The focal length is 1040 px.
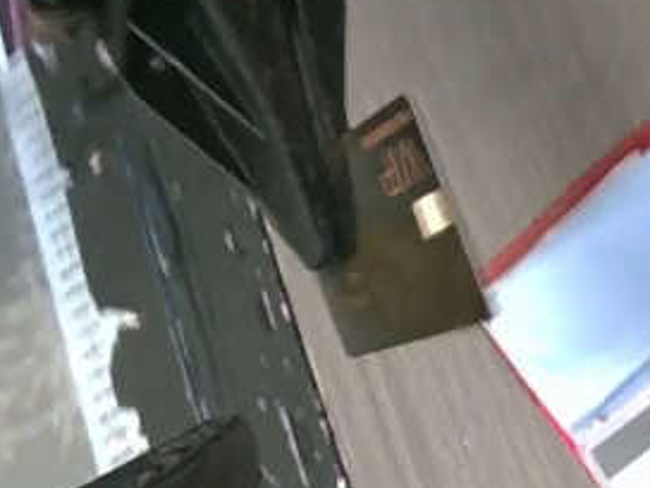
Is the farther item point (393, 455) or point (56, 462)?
point (56, 462)

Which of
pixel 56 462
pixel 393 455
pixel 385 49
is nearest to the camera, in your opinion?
pixel 393 455

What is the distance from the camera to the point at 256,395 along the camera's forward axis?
47.6cm

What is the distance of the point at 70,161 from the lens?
56.6 centimetres

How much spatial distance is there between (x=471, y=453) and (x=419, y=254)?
0.596 ft

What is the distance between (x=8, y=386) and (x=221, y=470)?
0.45 m

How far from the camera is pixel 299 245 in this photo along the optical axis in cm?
28.6

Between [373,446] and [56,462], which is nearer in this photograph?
[373,446]

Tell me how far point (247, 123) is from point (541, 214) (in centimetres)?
16.3

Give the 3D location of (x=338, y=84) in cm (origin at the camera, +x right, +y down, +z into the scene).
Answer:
(0.5, -4.0, 27.4)

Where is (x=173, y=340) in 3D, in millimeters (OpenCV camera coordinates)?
(-67, 45, 505)

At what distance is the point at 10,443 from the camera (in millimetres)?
557

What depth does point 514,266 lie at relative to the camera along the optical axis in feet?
1.32

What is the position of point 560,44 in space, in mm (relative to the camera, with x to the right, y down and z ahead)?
(95, -81, 416)

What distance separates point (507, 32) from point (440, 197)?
21.9cm

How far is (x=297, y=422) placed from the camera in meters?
0.46

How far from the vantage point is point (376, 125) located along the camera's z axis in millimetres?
246

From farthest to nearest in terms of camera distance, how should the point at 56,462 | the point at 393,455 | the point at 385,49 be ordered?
the point at 56,462 → the point at 385,49 → the point at 393,455

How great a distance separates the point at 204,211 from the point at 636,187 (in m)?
0.22

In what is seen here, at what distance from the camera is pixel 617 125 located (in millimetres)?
395

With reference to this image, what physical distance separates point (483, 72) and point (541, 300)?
10.4 centimetres

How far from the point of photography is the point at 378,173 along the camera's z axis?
0.25m

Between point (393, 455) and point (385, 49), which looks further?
point (385, 49)
